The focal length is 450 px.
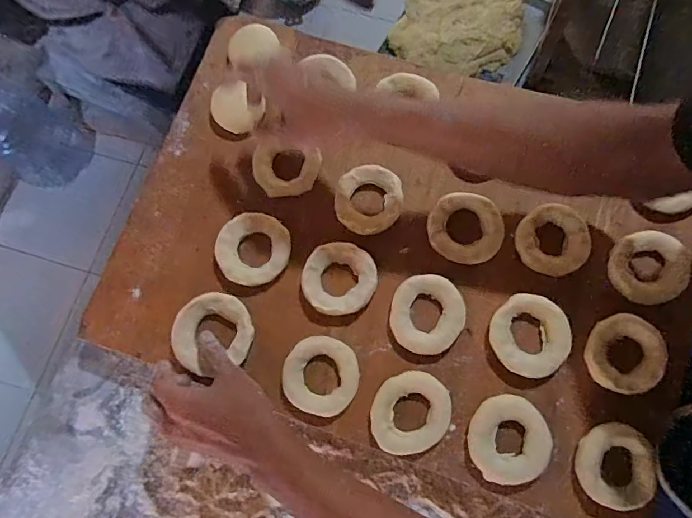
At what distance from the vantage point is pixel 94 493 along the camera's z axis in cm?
49.2

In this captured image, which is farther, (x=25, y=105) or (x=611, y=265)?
(x=25, y=105)

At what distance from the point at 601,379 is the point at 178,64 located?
0.735 m

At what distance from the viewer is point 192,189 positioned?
0.511 m

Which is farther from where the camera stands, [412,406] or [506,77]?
[506,77]

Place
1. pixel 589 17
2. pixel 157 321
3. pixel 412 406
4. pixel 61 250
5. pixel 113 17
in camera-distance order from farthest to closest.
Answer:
pixel 61 250 → pixel 589 17 → pixel 113 17 → pixel 157 321 → pixel 412 406

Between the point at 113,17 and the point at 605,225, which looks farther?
the point at 113,17

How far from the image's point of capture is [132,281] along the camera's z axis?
0.501m

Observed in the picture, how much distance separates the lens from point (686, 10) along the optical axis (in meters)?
1.067

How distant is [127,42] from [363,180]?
454 millimetres

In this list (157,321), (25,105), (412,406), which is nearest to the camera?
(412,406)

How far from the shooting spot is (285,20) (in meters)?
1.720

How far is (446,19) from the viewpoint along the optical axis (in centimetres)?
150.1

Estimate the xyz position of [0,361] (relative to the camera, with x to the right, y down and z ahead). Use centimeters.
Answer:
(-110.1, 33.2, 150.6)

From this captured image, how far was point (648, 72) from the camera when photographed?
1229mm

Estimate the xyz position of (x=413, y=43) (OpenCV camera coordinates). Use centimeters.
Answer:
(22.8, -71.3, 149.3)

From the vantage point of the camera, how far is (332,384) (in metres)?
0.445

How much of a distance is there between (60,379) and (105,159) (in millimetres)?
1333

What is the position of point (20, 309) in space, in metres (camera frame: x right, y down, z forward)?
(-1.062, 0.169, 1.545)

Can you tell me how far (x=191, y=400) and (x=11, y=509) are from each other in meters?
0.281

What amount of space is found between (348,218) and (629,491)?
0.376 meters

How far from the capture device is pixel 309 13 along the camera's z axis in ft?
5.513

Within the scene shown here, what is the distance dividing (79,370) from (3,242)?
1.421 meters
